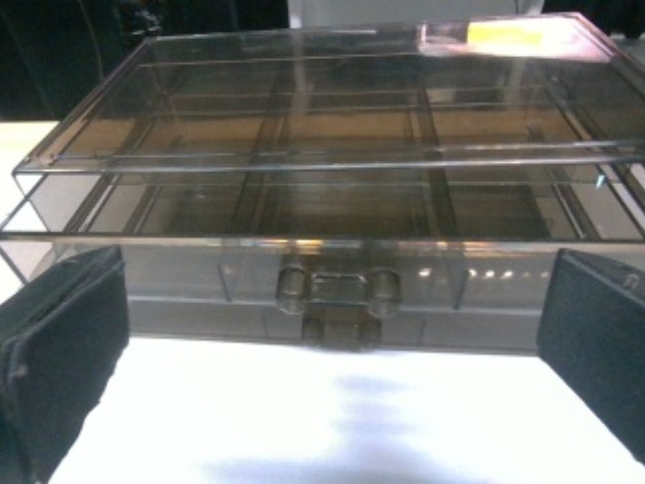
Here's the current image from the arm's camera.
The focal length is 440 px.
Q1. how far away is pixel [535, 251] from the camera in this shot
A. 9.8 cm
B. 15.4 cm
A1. B.

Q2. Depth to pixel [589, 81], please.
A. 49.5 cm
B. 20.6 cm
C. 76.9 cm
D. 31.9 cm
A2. B.

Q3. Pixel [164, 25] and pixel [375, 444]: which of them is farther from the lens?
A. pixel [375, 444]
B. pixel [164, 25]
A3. B.

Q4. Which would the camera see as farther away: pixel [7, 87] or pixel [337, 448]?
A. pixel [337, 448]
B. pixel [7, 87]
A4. B.

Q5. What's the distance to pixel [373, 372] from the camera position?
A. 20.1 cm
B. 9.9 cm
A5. A.

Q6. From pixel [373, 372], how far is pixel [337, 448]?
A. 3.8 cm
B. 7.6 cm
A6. A.

